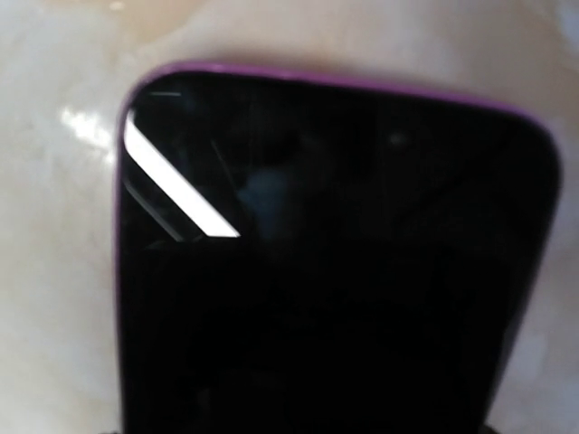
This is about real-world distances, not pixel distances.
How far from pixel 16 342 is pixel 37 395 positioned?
1.4 centimetres

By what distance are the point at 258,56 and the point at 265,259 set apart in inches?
1.33

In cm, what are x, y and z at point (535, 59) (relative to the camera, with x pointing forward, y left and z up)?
(7.1, -4.3, 2.7)

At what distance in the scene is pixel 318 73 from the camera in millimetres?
72

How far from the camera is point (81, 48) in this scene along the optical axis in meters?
0.07

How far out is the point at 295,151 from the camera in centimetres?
7.3

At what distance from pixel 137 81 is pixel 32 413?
0.08 m

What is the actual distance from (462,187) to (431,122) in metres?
0.01

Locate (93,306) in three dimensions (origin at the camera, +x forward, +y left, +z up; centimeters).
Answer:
(8.6, 3.8, -1.8)

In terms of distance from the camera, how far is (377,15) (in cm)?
7.0

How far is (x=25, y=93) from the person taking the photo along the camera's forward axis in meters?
0.08

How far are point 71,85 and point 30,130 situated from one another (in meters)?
0.01

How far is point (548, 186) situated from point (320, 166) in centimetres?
4.1

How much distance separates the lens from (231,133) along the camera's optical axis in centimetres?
7.3

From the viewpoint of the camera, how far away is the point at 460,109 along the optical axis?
71mm

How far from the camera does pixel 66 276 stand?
8.5 cm

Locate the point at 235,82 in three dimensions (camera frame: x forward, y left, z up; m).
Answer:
(0.072, 0.008, 0.021)

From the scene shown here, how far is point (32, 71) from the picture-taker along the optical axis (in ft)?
0.24
